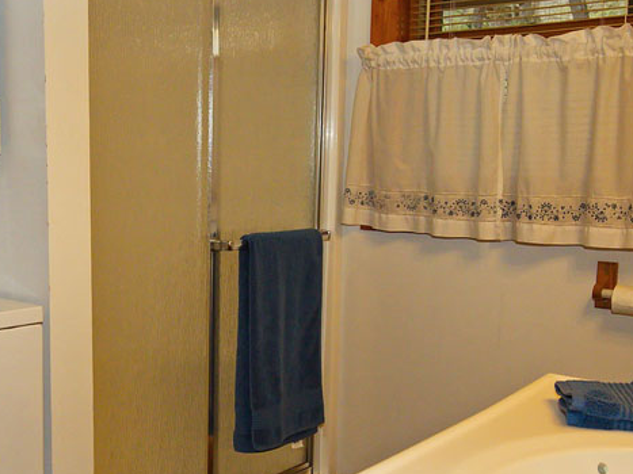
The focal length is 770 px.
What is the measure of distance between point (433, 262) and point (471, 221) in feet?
0.85

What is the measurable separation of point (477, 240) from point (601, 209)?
425 millimetres

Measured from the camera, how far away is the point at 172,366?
225 centimetres

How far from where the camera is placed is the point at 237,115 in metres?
2.33

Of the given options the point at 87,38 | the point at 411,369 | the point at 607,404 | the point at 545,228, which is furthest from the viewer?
the point at 411,369

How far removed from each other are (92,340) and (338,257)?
3.14ft

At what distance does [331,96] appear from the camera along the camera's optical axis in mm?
2616

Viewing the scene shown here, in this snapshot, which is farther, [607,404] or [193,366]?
[193,366]

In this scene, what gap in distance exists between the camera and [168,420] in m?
2.26

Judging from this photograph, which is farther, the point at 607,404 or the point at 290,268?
the point at 290,268

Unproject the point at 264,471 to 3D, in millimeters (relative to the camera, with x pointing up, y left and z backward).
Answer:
(-763, 159, -2608)

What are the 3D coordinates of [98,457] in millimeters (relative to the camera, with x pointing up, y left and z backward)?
(-557, 547, -2089)

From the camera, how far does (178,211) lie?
220 centimetres

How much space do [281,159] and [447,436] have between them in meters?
1.61

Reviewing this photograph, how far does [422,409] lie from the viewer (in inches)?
101

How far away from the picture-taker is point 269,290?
7.74ft

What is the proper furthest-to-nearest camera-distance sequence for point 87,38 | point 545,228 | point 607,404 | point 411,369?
point 411,369, point 545,228, point 87,38, point 607,404

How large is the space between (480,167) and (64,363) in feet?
4.01

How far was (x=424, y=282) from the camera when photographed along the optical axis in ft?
8.24

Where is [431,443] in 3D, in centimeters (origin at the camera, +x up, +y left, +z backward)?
(-26, -15, -97)

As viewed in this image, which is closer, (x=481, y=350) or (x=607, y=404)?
(x=607, y=404)

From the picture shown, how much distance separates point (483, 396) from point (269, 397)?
66cm

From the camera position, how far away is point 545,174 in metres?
2.10
